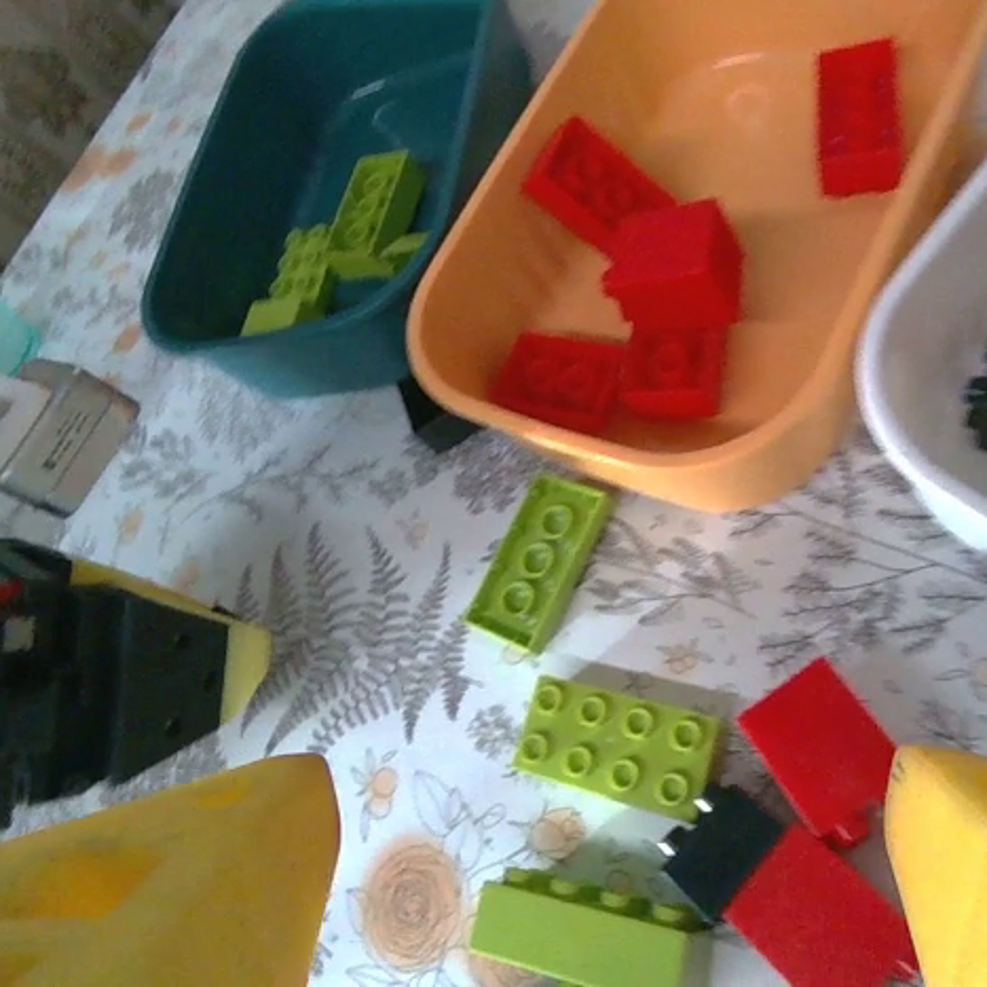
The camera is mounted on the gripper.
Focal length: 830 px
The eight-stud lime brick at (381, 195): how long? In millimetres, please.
72 mm
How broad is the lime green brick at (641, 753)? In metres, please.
0.03 m
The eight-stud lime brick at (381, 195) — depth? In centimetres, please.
42 cm
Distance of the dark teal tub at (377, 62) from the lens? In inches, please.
19 in
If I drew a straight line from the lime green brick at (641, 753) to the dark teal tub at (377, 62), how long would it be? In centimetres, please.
42 cm
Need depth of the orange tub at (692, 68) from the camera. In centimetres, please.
39 cm
